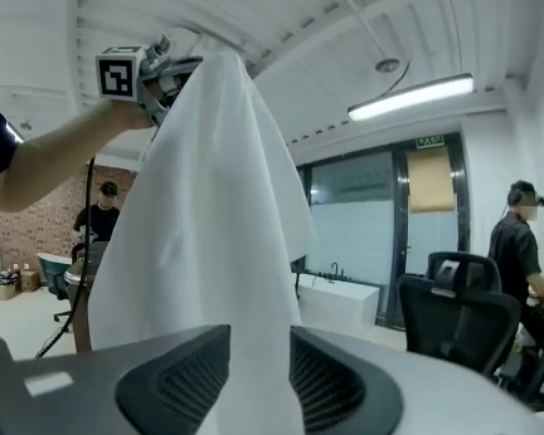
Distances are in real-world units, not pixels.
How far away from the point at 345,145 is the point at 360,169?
447 millimetres

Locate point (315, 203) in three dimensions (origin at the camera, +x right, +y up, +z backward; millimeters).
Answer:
(798, 271, -3449)

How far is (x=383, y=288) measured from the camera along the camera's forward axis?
2.37m

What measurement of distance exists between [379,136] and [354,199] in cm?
101.7

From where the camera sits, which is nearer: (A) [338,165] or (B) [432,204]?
(B) [432,204]

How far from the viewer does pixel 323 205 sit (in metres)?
3.32

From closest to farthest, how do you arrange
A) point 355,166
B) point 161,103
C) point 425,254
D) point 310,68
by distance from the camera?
point 161,103 → point 310,68 → point 425,254 → point 355,166

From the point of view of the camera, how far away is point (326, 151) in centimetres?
312.1

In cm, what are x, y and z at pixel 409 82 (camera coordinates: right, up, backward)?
(150.6, 150.3, -159.6)

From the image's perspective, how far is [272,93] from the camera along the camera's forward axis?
6.956ft

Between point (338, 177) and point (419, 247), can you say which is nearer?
point (419, 247)

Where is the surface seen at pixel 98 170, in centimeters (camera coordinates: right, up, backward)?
(-335.5, 100.1, -286.0)

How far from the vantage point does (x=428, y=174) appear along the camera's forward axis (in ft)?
6.96

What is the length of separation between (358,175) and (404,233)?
1152 millimetres

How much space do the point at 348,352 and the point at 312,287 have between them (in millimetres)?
2561

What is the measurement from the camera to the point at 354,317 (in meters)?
1.89

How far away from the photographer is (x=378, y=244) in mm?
2533

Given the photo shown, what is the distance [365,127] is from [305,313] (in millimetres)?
2707

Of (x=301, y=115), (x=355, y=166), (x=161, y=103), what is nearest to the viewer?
(x=161, y=103)

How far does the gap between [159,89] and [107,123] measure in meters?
0.10

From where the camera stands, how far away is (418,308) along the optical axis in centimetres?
63.3

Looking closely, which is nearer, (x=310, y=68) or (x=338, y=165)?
(x=310, y=68)

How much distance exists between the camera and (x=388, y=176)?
8.329 ft
